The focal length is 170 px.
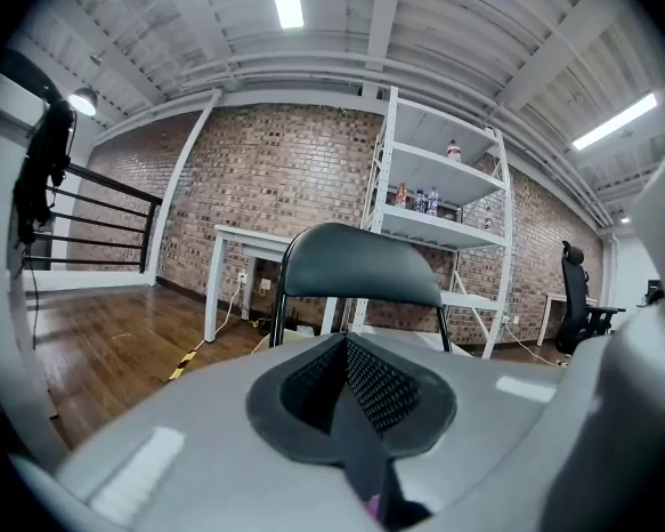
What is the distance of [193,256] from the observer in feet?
5.146

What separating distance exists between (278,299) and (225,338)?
1.153 m

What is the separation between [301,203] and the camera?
1519 millimetres

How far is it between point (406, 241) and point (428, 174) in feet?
2.033

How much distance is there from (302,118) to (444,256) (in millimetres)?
2091

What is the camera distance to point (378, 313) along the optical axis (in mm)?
1494

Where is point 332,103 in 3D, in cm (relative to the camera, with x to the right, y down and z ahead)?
(-2.0, -184.6, 147.6)

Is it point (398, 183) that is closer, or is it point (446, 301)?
point (446, 301)

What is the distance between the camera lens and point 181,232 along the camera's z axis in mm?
1571

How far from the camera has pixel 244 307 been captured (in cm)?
148.3

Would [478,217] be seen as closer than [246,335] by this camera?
No

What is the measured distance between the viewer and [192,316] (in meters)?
1.220

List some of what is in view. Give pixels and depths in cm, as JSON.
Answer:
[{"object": "backrest", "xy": [357, 264], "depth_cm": 38.9}]

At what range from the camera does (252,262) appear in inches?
58.52

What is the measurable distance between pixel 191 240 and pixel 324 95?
2255 millimetres

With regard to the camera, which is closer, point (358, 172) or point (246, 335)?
point (246, 335)

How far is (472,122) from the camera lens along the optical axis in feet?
4.268

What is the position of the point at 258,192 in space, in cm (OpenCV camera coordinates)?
(-73.5, -71.2, 152.8)
